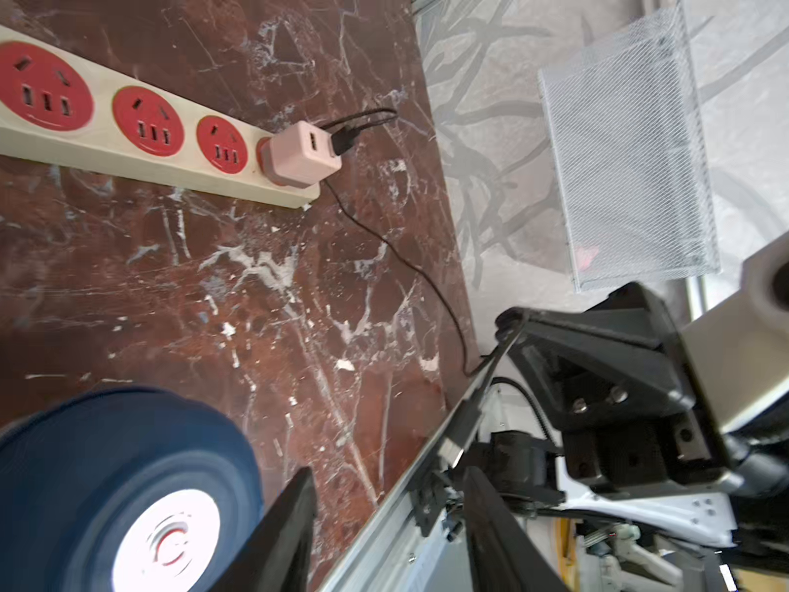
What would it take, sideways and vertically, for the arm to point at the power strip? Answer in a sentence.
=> The offset is 16.8 cm to the left and 9.5 cm up.
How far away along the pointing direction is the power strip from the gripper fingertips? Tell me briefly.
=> 10.7 cm or so.
